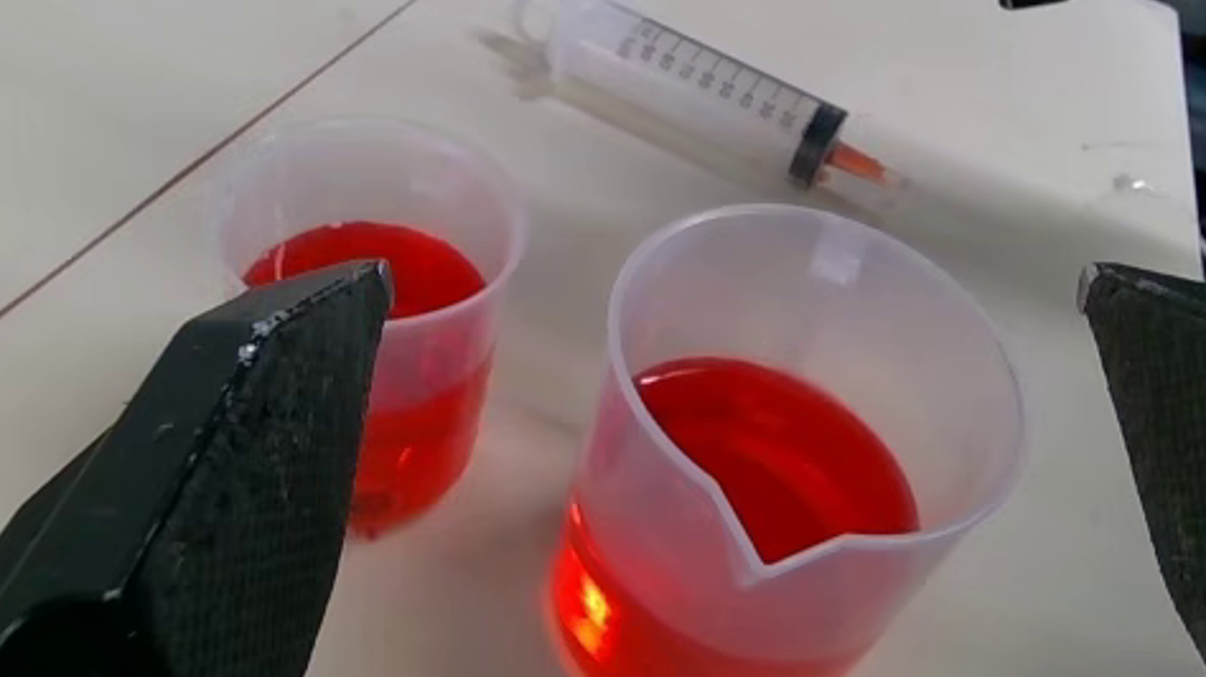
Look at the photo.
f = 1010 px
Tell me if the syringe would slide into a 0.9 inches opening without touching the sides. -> No
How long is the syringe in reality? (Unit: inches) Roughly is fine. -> 8 inches
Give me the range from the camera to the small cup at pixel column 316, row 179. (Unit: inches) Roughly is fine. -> 10 inches
